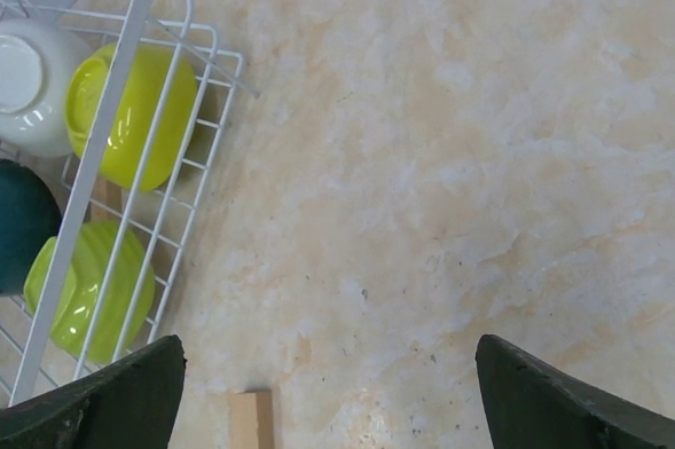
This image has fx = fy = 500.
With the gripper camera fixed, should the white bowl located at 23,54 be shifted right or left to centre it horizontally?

Right.

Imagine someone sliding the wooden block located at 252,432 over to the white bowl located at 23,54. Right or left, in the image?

Left.

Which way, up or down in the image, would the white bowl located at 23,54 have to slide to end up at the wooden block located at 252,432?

Down.

